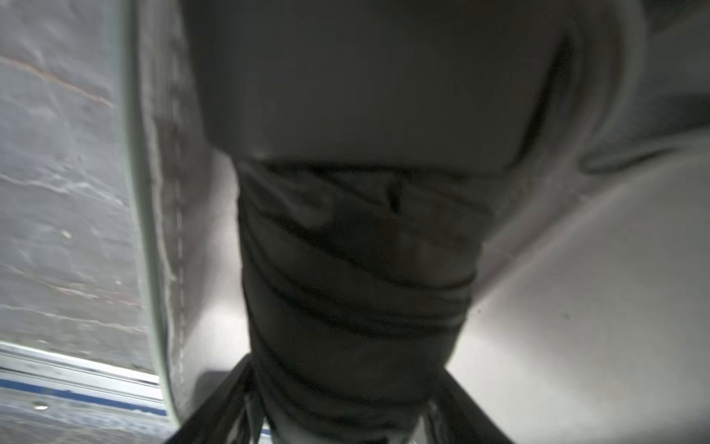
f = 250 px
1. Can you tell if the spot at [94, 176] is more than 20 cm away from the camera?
no
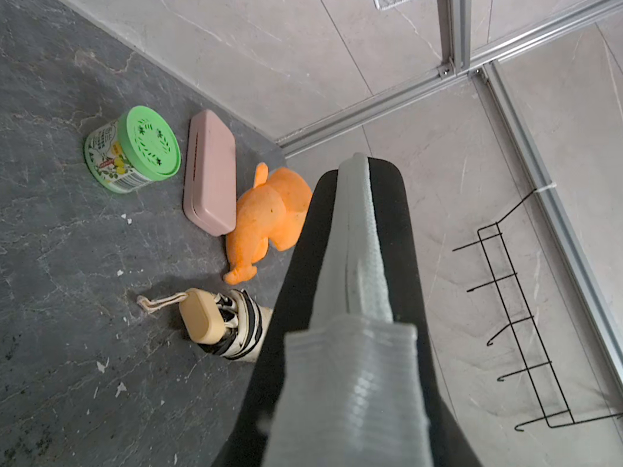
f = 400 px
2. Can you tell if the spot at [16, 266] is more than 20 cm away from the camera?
yes
